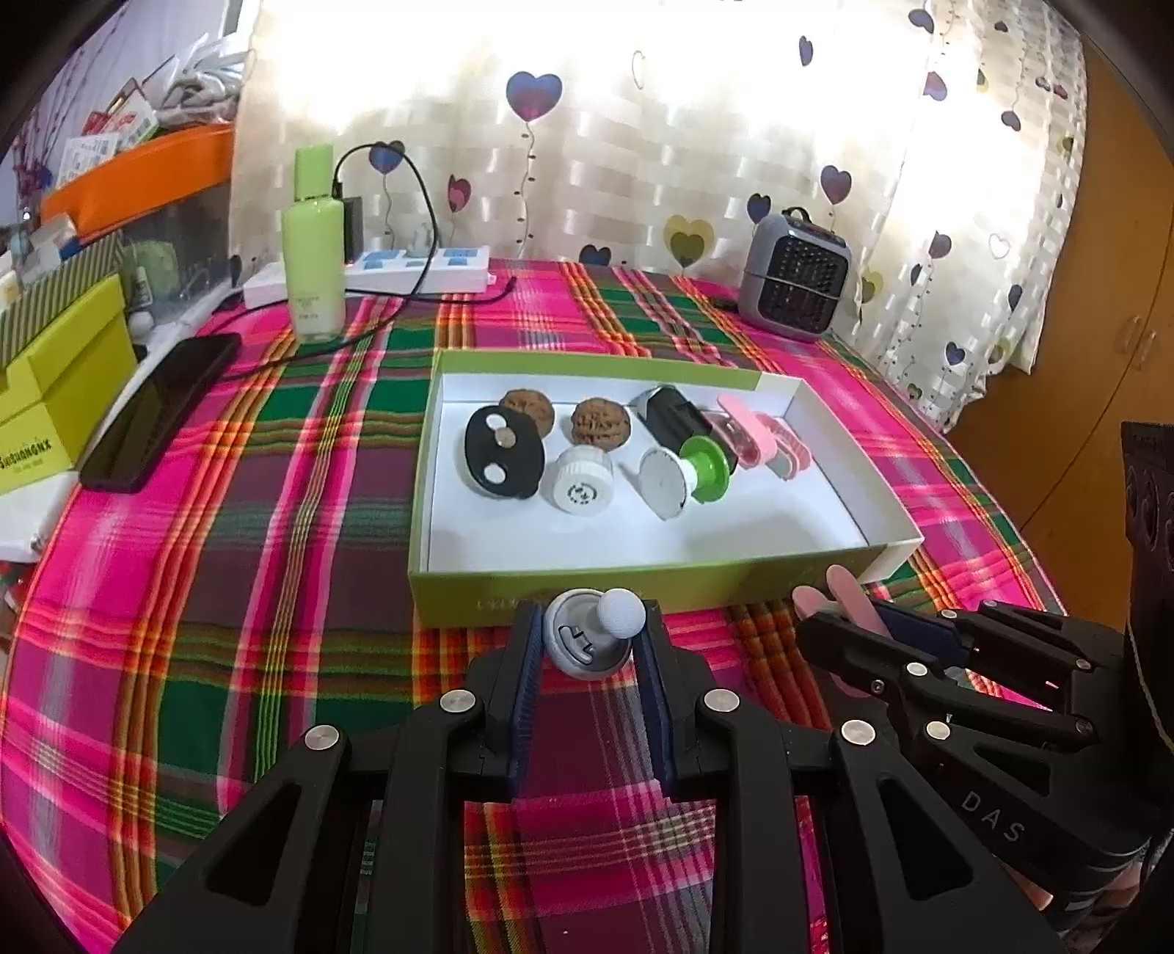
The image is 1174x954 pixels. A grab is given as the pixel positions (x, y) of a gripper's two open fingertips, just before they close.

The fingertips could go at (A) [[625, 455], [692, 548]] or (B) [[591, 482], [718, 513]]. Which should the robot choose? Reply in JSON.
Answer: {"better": "A", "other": "blocked"}

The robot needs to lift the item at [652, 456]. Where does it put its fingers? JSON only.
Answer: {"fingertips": [[620, 470], [694, 529]]}

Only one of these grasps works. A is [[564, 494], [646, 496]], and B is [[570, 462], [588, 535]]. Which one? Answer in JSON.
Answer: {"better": "B", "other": "finger_hits_object"}

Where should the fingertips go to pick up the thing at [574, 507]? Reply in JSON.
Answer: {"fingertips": [[535, 495], [619, 495]]}

